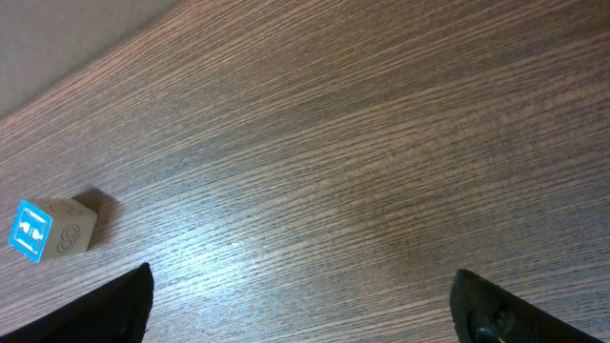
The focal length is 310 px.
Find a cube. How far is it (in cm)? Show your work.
Location: (53, 225)
Endpoints: (42, 260), (62, 198)
Span in the image = sqrt((62 - 42)^2 + (260 - 198)^2) = 65 px
Physical span ≈ 3.8 cm
Depth = focal length * physical span / span in the image = 310 * 3.8 / 65 = 18.1 cm
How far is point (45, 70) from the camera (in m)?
0.213
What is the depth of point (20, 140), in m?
0.226
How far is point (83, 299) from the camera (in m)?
0.070
